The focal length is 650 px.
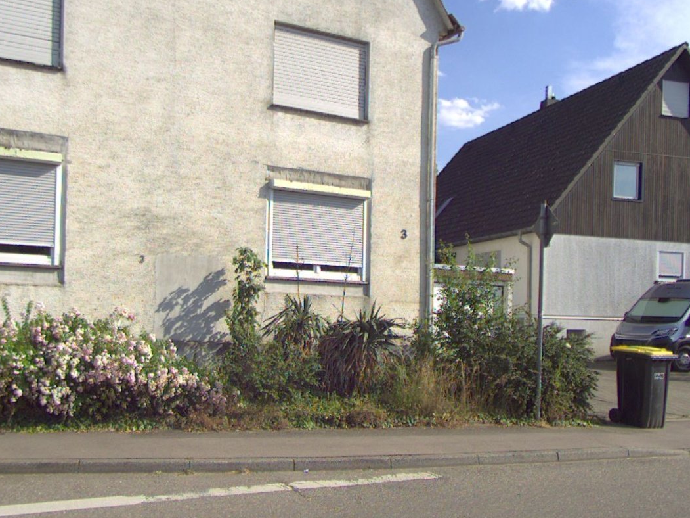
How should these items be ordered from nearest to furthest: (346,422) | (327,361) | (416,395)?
(346,422) → (416,395) → (327,361)

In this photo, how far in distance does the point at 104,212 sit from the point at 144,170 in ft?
2.91

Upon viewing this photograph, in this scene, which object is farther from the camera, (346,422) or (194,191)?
(194,191)

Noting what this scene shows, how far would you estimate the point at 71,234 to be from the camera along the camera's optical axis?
9.15 meters

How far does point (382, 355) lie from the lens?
9.58 meters

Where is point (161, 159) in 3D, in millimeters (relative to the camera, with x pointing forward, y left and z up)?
(9925, 2861, 1485)

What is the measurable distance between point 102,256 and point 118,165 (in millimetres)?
1328

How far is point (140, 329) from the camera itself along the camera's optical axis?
7735mm

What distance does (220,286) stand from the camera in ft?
33.7

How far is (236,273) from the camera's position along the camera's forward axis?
1003 centimetres

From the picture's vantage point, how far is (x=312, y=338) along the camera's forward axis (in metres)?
9.16

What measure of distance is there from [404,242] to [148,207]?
15.7 feet

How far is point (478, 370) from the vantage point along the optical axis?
919 cm

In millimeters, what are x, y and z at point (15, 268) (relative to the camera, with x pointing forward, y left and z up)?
(8749, 4679, -111)

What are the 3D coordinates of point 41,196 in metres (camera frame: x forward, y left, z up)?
(8.98, 4.38, 0.88)

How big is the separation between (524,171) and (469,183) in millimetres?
4109

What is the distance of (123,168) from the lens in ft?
31.5

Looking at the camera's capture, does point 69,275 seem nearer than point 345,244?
Yes

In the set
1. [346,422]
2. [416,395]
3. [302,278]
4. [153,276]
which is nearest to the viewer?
[346,422]

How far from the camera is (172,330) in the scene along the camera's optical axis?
9812mm

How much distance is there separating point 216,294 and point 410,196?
166 inches

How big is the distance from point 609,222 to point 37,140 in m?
18.7

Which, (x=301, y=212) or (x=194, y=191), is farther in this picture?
(x=301, y=212)
